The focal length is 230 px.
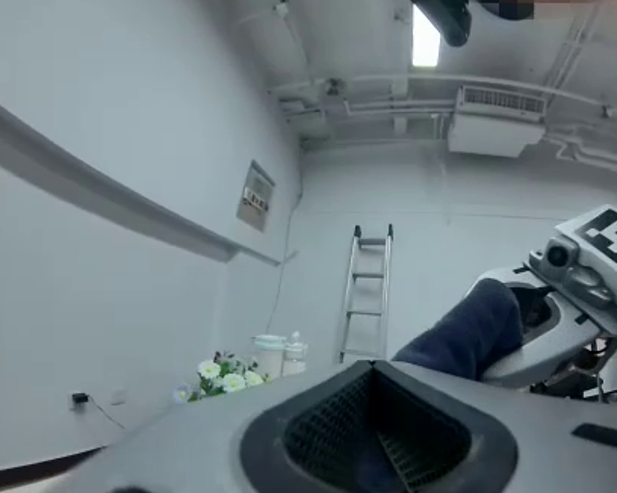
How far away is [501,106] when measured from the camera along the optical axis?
58.19 inches

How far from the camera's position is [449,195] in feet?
7.282

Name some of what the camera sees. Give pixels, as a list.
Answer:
- cloth [468, 327]

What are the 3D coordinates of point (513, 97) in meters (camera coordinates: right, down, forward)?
(1.870, -1.510, 1.405)

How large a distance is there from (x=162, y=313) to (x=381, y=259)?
1948mm

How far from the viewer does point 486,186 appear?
6.860ft

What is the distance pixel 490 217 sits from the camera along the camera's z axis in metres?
1.983

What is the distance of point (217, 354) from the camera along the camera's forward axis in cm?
40.9

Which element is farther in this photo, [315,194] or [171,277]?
[315,194]

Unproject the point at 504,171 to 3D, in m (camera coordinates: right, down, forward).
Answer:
(2.317, -0.960, 2.049)

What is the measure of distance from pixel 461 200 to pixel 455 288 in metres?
1.022

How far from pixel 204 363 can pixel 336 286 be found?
2.066 meters

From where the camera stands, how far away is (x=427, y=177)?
237.5 cm

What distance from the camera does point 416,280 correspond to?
6.882 feet

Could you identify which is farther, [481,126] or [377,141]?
[377,141]

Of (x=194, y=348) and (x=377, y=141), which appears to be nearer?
(x=194, y=348)

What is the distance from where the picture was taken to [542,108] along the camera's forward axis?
4.221 ft

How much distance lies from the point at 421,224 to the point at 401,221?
0.220m
